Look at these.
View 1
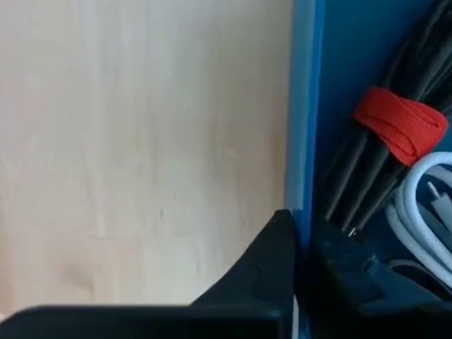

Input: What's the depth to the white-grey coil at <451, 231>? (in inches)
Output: 4.7 in.
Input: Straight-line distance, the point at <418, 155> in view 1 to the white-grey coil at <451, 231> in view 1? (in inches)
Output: 1.2 in.
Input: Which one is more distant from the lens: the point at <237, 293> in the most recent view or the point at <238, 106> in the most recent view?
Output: The point at <238, 106> in the most recent view.
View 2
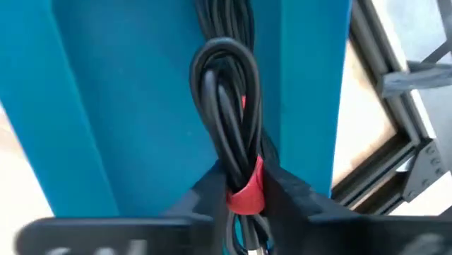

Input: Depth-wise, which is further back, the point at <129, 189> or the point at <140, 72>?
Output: The point at <129, 189>.
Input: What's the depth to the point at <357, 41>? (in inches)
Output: 8.3 in.
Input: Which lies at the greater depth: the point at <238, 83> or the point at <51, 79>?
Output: The point at <51, 79>.
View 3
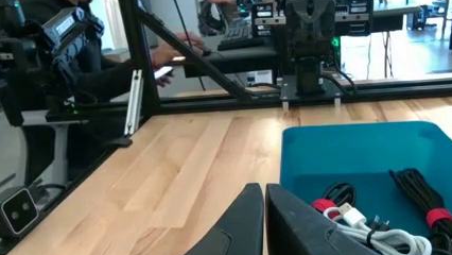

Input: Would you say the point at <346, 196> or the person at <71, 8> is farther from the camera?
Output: The person at <71, 8>.
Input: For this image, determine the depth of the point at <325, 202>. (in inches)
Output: 13.6 in.
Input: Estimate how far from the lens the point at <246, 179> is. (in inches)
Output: 18.7 in.
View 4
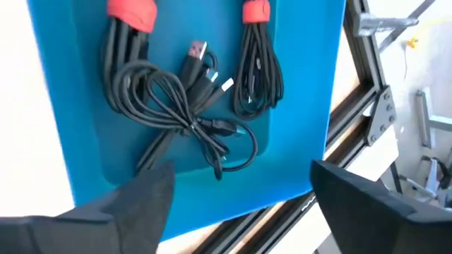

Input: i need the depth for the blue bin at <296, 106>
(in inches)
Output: 8.3 in.
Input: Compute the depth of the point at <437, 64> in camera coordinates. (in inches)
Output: 84.5 in.
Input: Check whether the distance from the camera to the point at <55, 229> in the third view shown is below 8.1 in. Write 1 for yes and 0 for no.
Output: 0
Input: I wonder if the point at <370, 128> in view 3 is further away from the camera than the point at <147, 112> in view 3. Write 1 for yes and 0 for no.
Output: 0
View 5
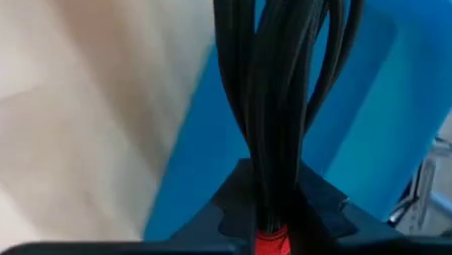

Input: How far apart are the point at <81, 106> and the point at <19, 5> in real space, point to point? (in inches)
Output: 2.2 in.
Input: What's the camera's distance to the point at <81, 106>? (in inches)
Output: 7.1 in.
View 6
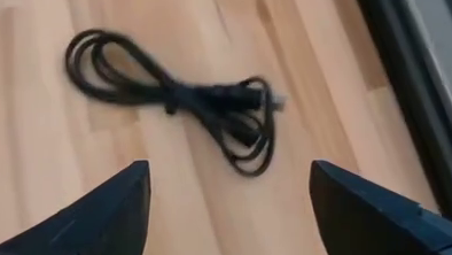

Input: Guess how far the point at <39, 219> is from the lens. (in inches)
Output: 7.0 in.
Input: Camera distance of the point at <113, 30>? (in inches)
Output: 8.2 in.
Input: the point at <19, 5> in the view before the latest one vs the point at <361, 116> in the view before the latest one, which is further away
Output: The point at <361, 116> in the view before the latest one.
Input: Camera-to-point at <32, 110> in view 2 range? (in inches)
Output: 4.9 in.
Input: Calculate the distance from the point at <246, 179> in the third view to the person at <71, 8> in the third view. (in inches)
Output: 28.3 in.
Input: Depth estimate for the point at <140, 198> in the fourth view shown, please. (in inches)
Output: 2.7 in.
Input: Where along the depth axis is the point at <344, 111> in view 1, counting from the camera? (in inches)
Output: 5.0 in.
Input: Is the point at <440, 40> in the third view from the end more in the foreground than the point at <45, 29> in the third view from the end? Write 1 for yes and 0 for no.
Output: 0
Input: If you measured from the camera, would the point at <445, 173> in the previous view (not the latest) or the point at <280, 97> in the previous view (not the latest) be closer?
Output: The point at <280, 97> in the previous view (not the latest).
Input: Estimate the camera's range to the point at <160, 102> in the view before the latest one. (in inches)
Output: 7.9 in.
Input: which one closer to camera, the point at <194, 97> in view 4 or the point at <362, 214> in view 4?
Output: The point at <362, 214> in view 4.
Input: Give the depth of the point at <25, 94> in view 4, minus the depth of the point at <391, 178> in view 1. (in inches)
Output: 1.3 in.
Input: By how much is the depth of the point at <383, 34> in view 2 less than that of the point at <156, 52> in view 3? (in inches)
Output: 24.5 in.
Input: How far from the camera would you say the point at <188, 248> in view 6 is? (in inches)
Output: 7.5 in.
